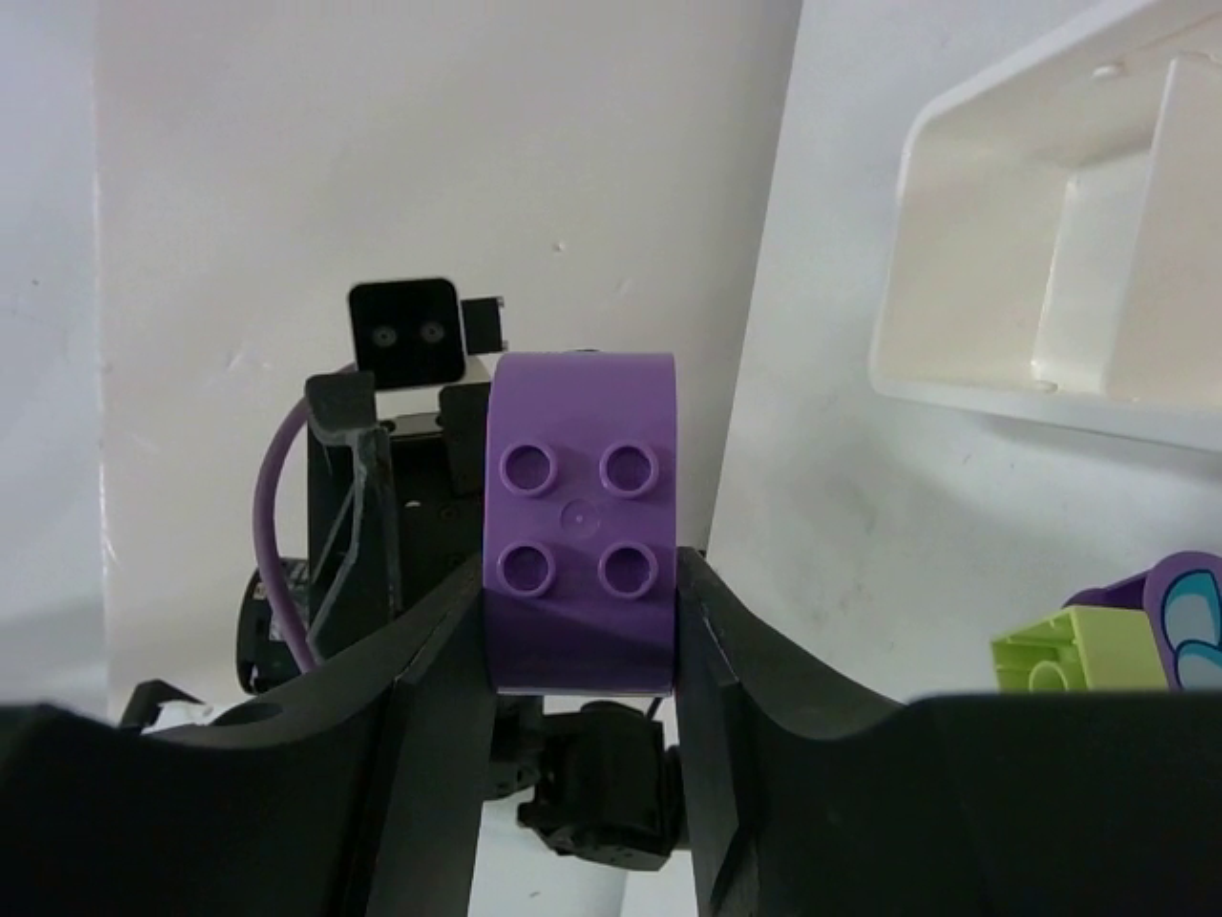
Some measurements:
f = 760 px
range to the purple brick (meters) ... 0.123
range to the tray (meters) ... 0.258
width (the purple brick) (meters) ... 0.032
